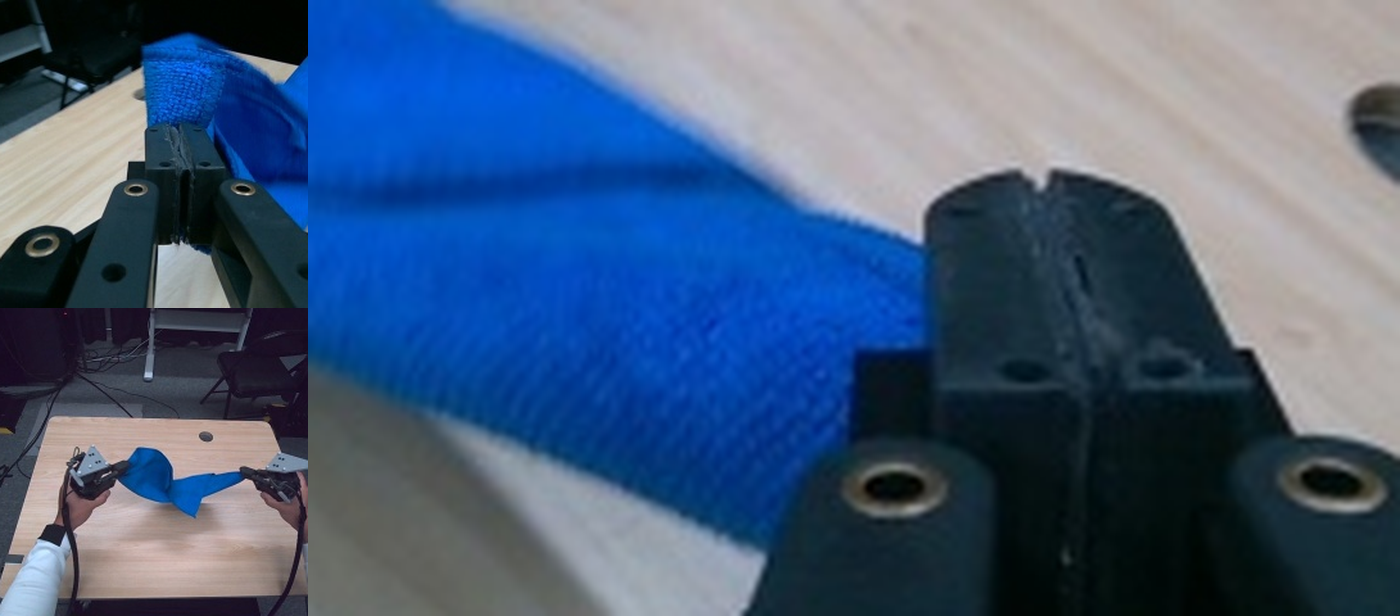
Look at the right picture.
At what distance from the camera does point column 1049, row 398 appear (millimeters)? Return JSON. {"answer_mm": 79}
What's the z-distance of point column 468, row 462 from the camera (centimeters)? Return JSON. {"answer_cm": 25.8}
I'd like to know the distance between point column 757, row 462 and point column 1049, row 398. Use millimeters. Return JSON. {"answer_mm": 58}
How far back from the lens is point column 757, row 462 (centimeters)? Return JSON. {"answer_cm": 13.1}
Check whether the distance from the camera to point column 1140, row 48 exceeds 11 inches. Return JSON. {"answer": true}
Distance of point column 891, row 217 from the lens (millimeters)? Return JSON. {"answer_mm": 313}
